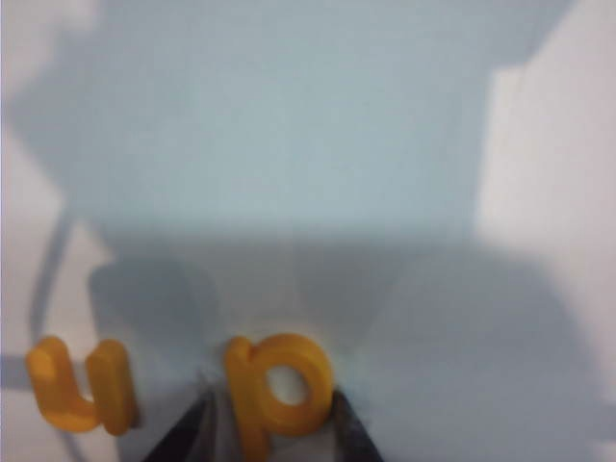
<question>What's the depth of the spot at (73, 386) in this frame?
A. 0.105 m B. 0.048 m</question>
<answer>A</answer>
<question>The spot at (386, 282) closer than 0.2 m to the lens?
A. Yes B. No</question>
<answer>A</answer>
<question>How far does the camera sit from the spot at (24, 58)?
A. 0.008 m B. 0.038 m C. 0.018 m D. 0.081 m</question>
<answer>D</answer>
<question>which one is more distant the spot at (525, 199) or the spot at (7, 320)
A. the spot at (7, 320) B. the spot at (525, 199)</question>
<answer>A</answer>
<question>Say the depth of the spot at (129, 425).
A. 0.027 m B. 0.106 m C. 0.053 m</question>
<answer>B</answer>
